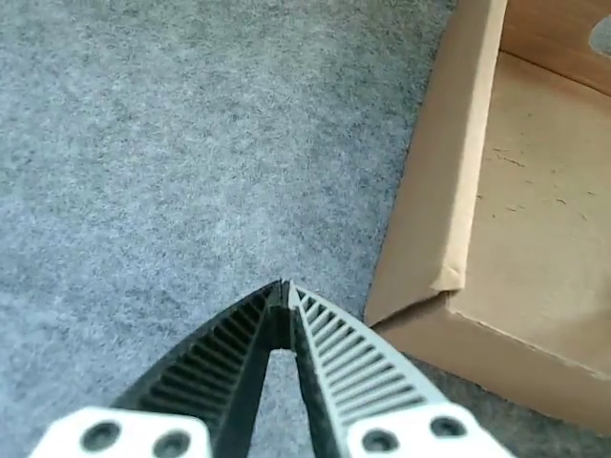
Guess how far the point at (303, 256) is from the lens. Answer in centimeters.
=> ~17.1 cm
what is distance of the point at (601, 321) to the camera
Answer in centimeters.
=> ~18.4 cm
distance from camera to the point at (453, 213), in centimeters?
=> ~11.5 cm
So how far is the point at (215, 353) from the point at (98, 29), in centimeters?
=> ~17.0 cm
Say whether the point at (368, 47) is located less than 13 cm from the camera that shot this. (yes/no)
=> No
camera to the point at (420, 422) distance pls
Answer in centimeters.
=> ~7.4 cm
